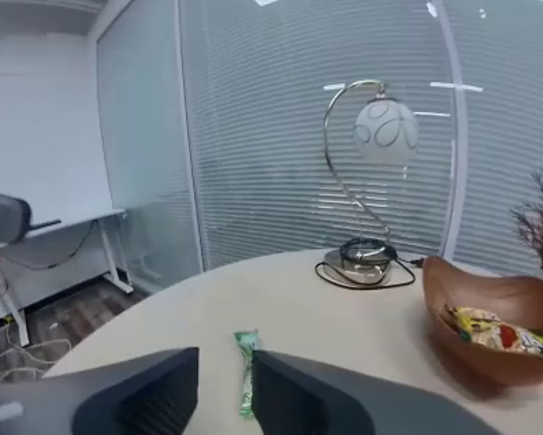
Prompt: What distance is point column 203, row 382 from the camera at? Tell me briefly.
Response: Around 16.8 cm.

Prompt: Point column 224, row 354 is how far from the camera? Tell me briefly.
Response: 21.0 cm, roughly.

Prompt: In terms of depth, which comes first from the camera: point column 368, row 142 or point column 342, row 316? Tell me briefly.
Response: That's point column 342, row 316.

